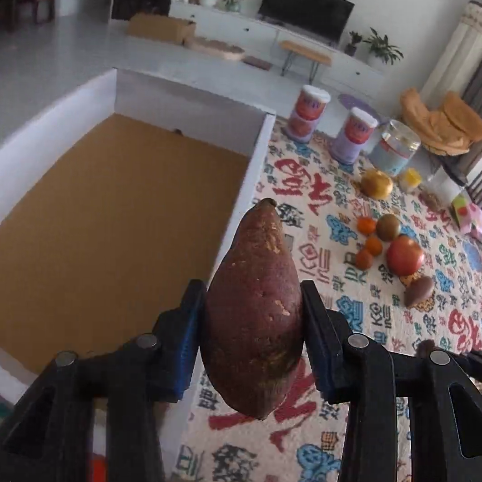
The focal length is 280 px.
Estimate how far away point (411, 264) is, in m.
0.393
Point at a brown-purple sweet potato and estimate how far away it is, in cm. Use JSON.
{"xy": [252, 329], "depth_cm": 9.4}
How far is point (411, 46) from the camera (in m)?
2.169
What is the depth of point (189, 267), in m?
0.321
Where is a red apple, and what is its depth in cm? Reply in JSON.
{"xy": [404, 258], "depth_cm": 39.7}
